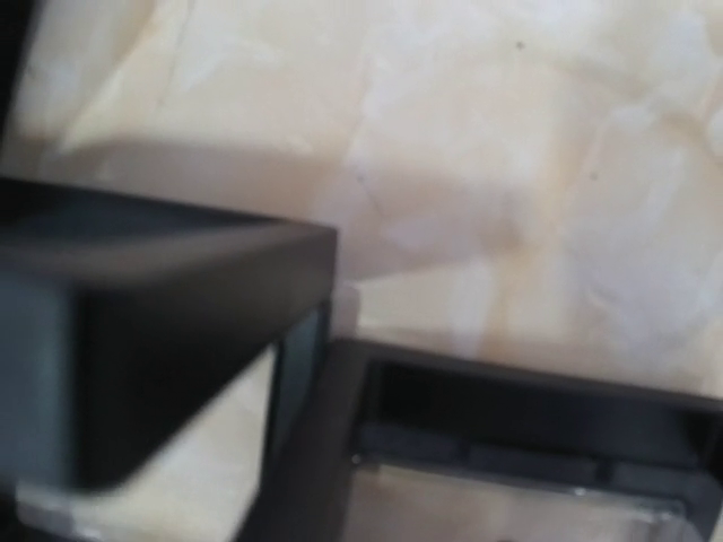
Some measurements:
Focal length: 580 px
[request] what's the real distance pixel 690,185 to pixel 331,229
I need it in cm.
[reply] 6 centimetres
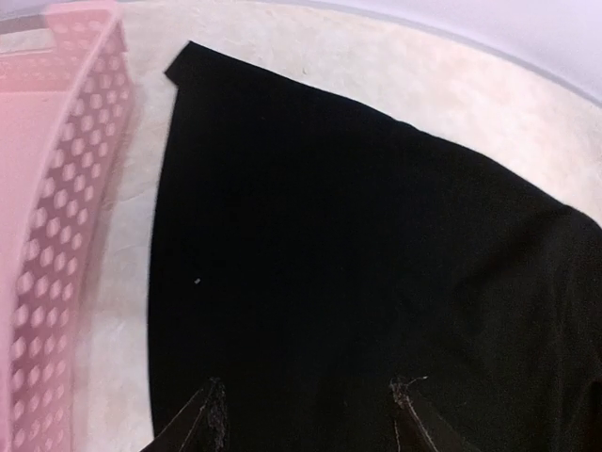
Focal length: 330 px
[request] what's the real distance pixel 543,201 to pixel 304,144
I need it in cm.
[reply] 23 centimetres
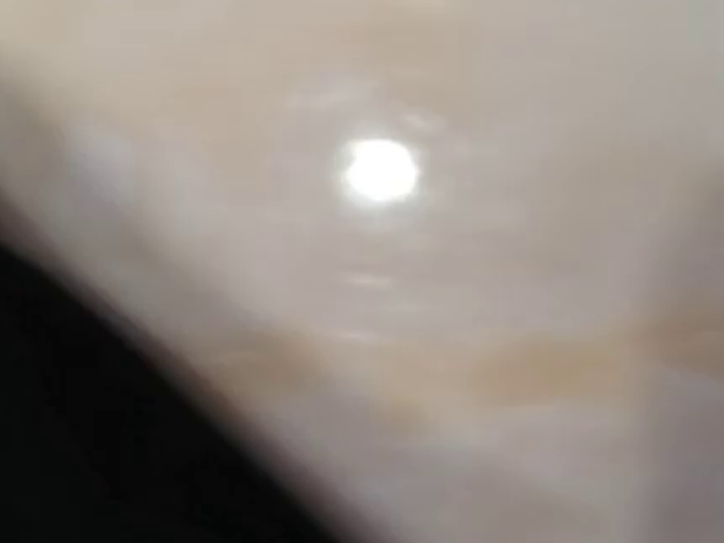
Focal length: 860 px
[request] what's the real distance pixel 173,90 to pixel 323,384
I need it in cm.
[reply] 4 centimetres
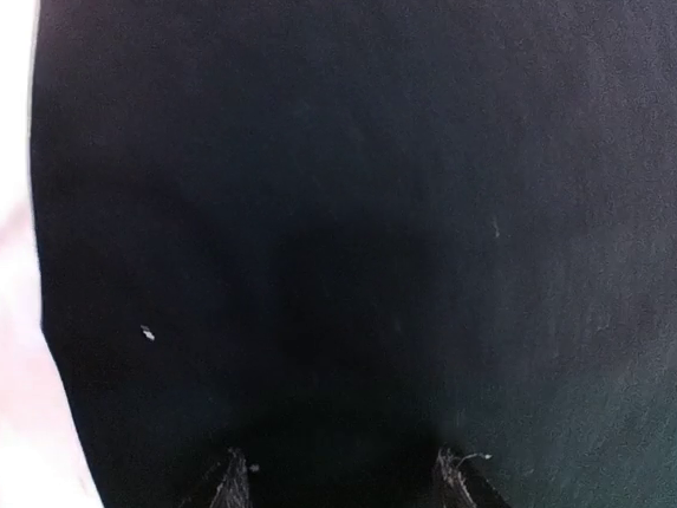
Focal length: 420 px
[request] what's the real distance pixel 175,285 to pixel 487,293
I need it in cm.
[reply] 8 centimetres
